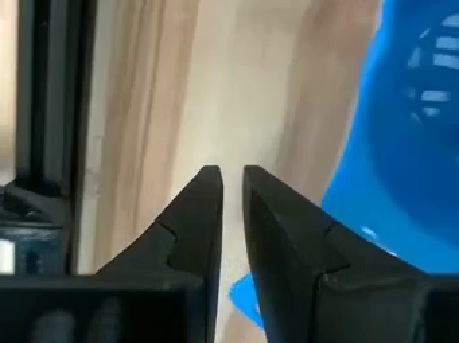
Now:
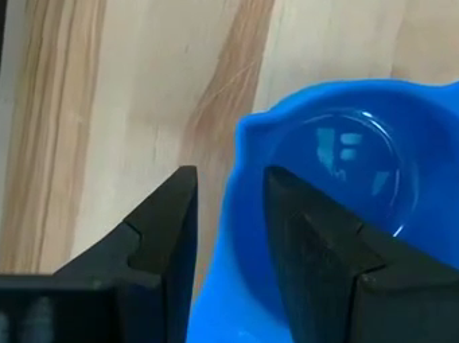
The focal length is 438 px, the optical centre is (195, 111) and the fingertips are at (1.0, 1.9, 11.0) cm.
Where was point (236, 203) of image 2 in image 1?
[374, 90]
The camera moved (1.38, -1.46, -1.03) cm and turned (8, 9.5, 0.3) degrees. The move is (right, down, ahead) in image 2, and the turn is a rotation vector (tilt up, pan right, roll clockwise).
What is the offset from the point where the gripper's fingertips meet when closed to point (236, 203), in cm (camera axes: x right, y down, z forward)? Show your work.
In image 1: (374, 90)
Lens distortion: small
Without the rotation = (374, 90) rotated by (-8, -9.5, -0.3) degrees = (294, 150)
Disparity in x = 294 − 236 = 58 px
Pixels from centre = 294 − 195 = 99 px
Depth = (focal length × move right − pixels from centre × move ahead) ÷ disparity = (438 × 1.38 − 99 × (-1.03)) ÷ 58 = (604.44 − (-101.97)) ÷ 58 = 706.41 ÷ 58 = 12.2 cm
Right of the camera = (x − centre x) × depth ÷ focal length = (236 − 195) × 12.2 ÷ 438 = 1.1 cm
Down from the camera = (y − centre y) × depth ÷ focal length = (203 − 111) × 12.2 ÷ 438 = 2.6 cm
Offset = (right, down, depth) − fingertips = (1.1, 2.6, 12.2) − (1.0, 1.9, 11.0) = (0.1, 0.7, 1.2) cm
Between the fingers? maybe
